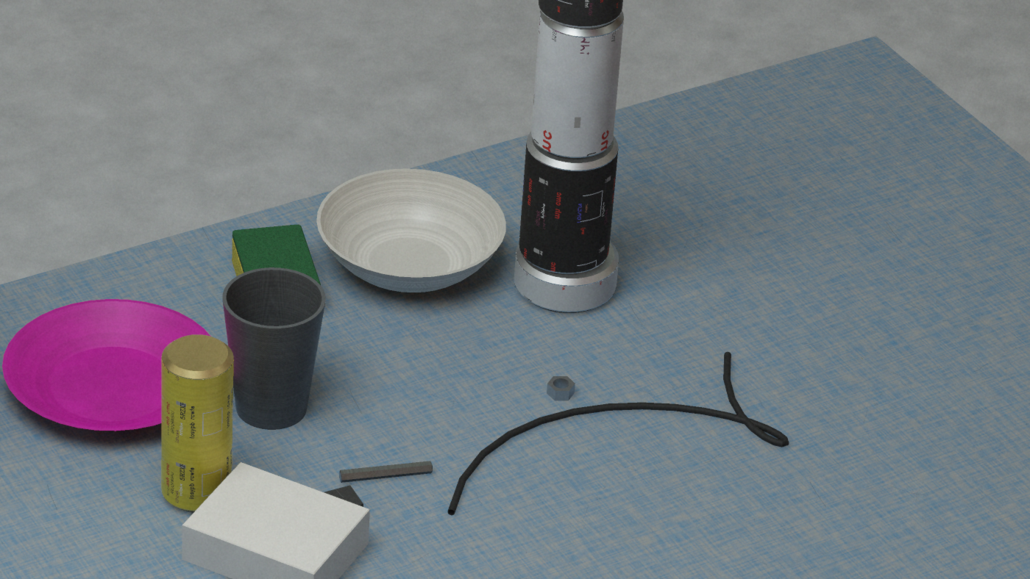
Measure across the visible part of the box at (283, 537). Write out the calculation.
Real span ≈ 12.0 cm
Edges: (199, 506), (351, 562)
Span in pixels = √((351 − 199)² + (562 − 506)²) = 162 px
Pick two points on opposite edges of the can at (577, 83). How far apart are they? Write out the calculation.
Real span ≈ 6.5 cm
Edges: (535, 80), (617, 86)
Span in pixels = √((617 − 535)² + (86 − 80)²) = 82 px
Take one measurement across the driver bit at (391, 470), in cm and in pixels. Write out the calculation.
Real span ≈ 7.2 cm
Edges: (339, 476), (432, 466)
Span in pixels = √((432 − 339)² + (476 − 466)²) = 94 px
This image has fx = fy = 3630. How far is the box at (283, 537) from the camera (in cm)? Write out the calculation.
Depth = focal length × real span ÷ span in pixels = 3630 × 12.0 ÷ 162 = 268.9 cm
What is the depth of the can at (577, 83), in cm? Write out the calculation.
Depth = focal length × real span ÷ span in pixels = 3630 × 6.5 ÷ 82 = 287.7 cm
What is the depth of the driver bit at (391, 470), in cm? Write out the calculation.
Depth = focal length × real span ÷ span in pixels = 3630 × 7.2 ÷ 94 = 278.0 cm
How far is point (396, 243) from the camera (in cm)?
302.9
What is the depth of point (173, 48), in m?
4.592
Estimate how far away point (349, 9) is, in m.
4.693
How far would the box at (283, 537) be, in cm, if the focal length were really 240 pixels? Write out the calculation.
Depth = focal length × real span ÷ span in pixels = 240 × 12.0 ÷ 162 = 17.8 cm
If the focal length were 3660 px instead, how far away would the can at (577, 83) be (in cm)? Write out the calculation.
Depth = focal length × real span ÷ span in pixels = 3660 × 6.5 ÷ 82 = 290.1 cm
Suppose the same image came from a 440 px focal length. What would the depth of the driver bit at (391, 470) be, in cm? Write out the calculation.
Depth = focal length × real span ÷ span in pixels = 440 × 7.2 ÷ 94 = 33.7 cm
